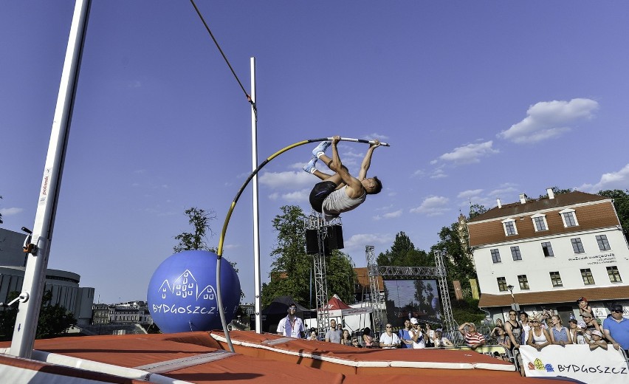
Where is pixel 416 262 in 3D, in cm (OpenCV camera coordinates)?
(1805, 1254, 6575)

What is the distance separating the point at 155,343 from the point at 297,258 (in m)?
31.6

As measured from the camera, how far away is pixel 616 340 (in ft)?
23.3

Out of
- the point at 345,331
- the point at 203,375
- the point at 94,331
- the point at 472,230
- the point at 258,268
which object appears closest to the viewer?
the point at 203,375

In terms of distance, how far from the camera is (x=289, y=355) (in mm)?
5281

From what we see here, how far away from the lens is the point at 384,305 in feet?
109

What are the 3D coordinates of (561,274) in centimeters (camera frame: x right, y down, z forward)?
(2014, 671, 3016)

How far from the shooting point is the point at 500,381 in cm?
332

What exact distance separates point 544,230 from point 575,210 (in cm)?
287

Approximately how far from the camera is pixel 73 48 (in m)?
3.99

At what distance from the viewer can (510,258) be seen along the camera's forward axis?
107 feet

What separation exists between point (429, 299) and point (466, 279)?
27701 mm

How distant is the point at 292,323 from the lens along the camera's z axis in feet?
33.4

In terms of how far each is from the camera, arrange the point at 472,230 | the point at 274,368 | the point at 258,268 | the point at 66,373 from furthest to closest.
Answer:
the point at 472,230 → the point at 258,268 → the point at 274,368 → the point at 66,373

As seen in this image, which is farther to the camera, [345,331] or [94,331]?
[94,331]

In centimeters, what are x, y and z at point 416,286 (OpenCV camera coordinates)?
(873, 809, 3180)

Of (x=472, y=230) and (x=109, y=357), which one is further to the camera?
(x=472, y=230)

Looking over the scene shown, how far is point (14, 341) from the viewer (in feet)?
10.3

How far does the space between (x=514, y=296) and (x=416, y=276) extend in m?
8.18

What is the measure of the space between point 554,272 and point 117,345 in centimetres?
3472

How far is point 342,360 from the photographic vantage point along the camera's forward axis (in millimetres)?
4770

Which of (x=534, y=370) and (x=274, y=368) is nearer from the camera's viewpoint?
(x=274, y=368)

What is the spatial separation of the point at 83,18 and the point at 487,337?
57.9ft
